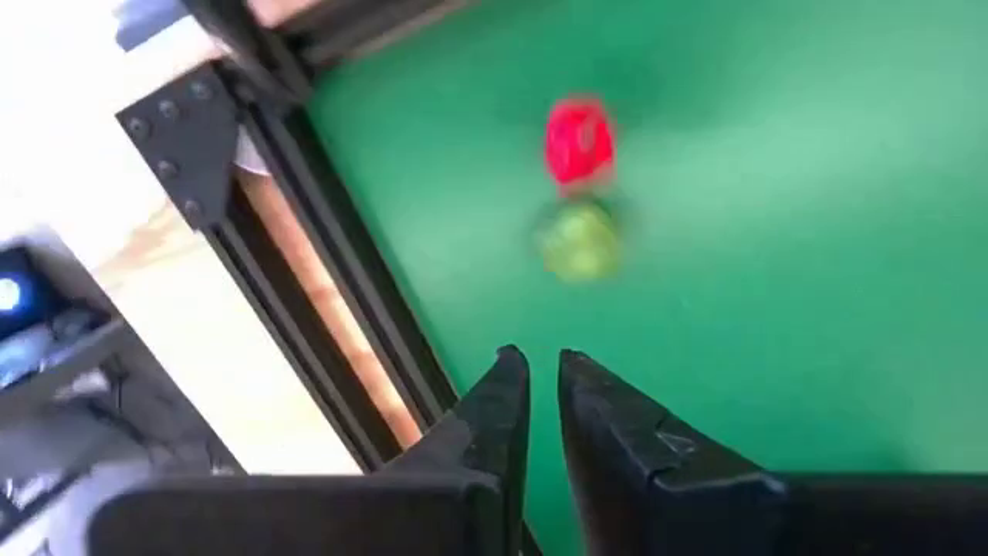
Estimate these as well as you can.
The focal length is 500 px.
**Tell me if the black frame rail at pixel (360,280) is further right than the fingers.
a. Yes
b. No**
b

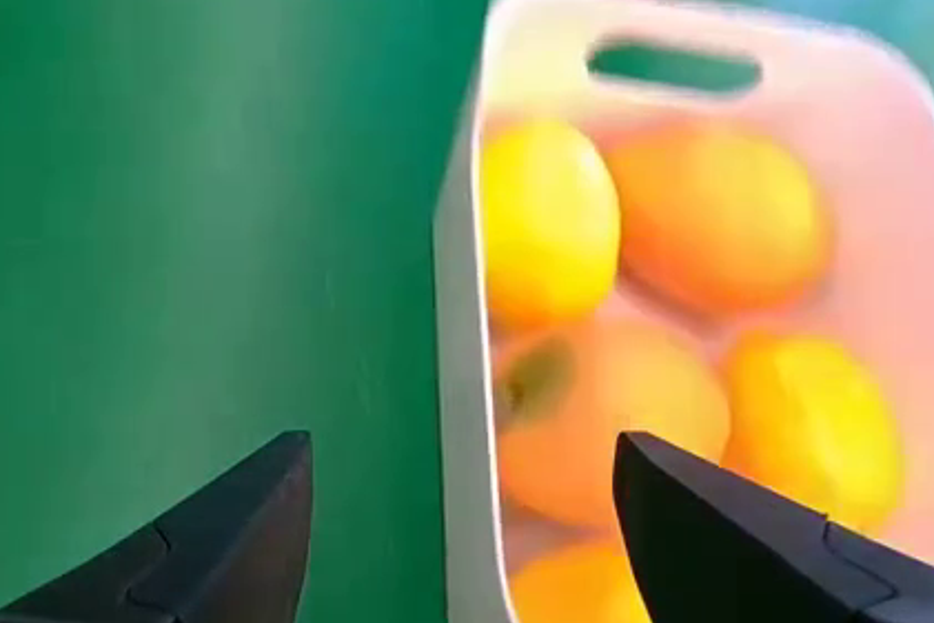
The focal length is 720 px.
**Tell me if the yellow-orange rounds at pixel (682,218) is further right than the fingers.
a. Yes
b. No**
a

